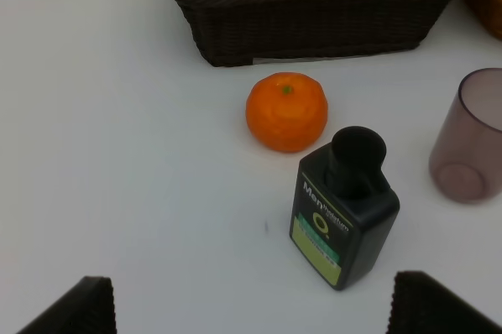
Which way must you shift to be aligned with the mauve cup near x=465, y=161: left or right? Right.
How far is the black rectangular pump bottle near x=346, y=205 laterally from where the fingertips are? 6.5 cm to the right.
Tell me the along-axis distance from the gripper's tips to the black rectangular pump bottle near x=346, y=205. 17.8 cm.
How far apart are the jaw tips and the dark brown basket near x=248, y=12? 38.9 cm.
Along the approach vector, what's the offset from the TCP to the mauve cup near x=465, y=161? 25.8 cm.
